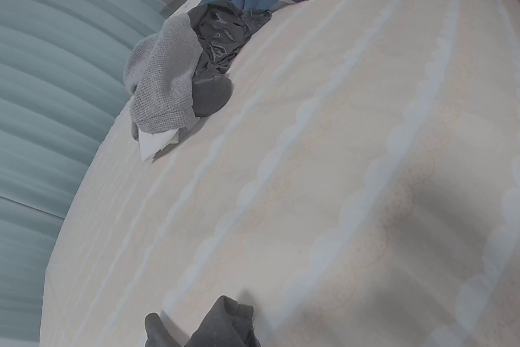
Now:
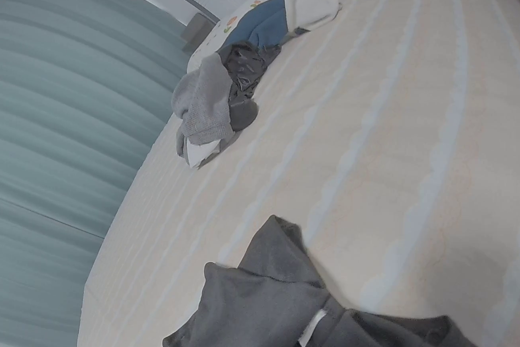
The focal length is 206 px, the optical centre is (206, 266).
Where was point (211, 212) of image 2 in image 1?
[159, 232]
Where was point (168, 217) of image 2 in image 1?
[117, 221]
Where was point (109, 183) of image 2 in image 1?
[71, 158]
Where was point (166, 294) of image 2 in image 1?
[111, 327]
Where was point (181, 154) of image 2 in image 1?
[136, 138]
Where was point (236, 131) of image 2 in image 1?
[200, 117]
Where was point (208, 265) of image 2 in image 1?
[150, 319]
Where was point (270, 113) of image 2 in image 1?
[248, 97]
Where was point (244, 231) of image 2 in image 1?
[195, 279]
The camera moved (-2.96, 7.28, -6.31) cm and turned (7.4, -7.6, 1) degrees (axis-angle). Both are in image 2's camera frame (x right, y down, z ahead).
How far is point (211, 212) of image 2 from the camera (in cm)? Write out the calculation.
Match in image 1: (159, 232)
Lens distortion: small
Without the rotation = (159, 232) rotated by (-7.4, 7.6, -1) degrees = (187, 260)
Shift in y = 260 - 212 = 48 px
Pixels from centre = 260 - 266 = -6 px
Depth = (focal length * move down - pixels from centre * move ahead) / shift = (206 * 7.28 - (-6) * (-6.31)) / 48 = (1499.68 - 37.86) / 48 = 1461.82 / 48 = 30.5 cm
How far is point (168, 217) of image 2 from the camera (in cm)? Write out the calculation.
Match in image 1: (117, 221)
Lens distortion: too large to triangulate
Depth by eye: about 43.3 cm
